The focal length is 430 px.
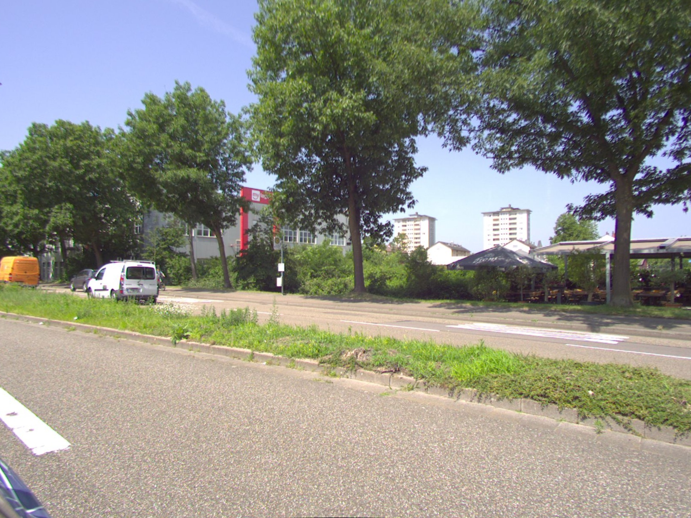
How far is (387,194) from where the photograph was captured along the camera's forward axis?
66.1 feet

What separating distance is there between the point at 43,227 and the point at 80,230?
2.98 meters

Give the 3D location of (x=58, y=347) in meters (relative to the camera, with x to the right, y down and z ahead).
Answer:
(-5.40, 1.61, 8.06)

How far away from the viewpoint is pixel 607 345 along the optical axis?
863cm

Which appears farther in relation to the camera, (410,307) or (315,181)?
(315,181)

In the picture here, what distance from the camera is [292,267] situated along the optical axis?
113 feet

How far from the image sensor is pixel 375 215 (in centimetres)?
2421

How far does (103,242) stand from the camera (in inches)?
1698

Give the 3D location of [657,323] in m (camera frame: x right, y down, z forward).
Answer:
(8.71, 1.76, 12.14)

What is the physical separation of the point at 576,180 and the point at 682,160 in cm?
339

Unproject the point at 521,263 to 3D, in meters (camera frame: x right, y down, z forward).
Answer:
(8.97, 0.20, 22.10)

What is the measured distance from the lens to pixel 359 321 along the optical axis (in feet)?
42.7

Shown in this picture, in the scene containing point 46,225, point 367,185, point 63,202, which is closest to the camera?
point 367,185

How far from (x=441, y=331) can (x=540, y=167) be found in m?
10.7

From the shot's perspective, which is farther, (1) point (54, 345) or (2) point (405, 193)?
(2) point (405, 193)

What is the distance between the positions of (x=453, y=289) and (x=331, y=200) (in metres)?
9.52

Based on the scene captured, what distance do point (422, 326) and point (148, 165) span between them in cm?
2392

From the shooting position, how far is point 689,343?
958 centimetres

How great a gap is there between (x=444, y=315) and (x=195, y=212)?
1965 centimetres

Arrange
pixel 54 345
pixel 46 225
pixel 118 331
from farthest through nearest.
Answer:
pixel 46 225, pixel 118 331, pixel 54 345

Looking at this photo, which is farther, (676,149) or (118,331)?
(676,149)

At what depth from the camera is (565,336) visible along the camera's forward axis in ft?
33.5

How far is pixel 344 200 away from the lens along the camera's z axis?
2149 cm
